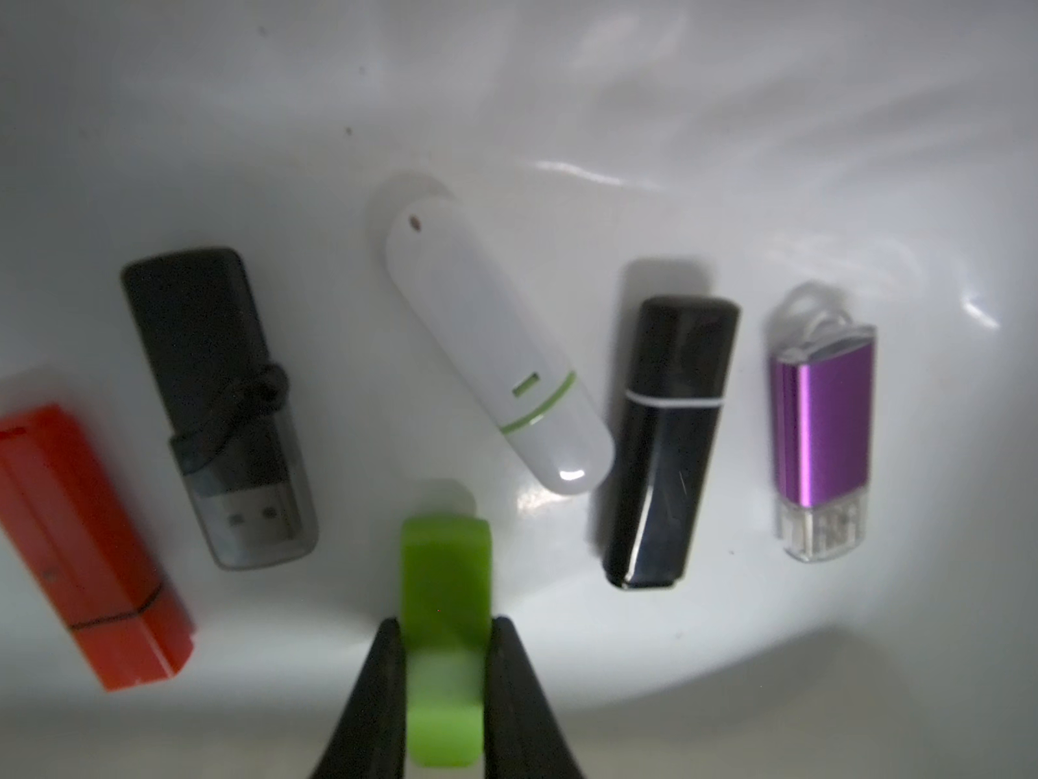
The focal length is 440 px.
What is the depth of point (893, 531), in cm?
10.2
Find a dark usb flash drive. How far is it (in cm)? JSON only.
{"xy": [189, 296], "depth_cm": 6.9}
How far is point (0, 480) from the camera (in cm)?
7.4
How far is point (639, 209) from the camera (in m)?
0.074
